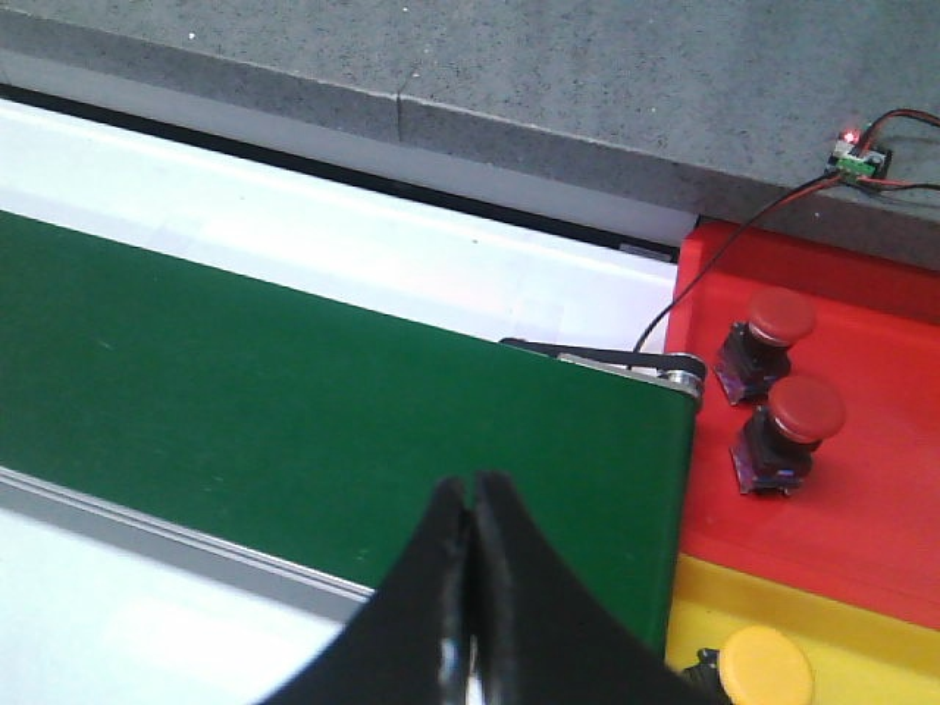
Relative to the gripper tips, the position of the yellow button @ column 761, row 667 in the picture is lower.
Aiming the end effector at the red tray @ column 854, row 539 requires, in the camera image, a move down.
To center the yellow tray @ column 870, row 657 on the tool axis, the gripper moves 201 mm right and 211 mm down.
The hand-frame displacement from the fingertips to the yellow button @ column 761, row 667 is 116 mm right, 159 mm down and 133 mm forward.
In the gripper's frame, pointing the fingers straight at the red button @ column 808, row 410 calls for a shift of 171 mm right and 96 mm down.
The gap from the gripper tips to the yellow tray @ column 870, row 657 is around 349 mm.
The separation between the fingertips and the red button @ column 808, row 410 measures 309 mm.
